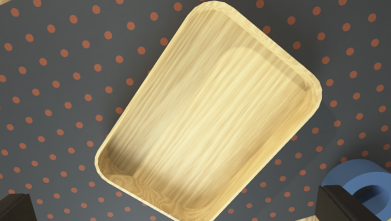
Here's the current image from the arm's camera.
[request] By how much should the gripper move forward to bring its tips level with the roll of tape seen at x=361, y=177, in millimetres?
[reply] 80
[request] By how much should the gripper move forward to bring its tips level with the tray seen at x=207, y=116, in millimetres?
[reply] 94
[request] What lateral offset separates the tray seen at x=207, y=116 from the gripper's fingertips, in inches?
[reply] 0.7 right
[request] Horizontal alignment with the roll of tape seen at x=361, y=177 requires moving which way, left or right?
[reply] right
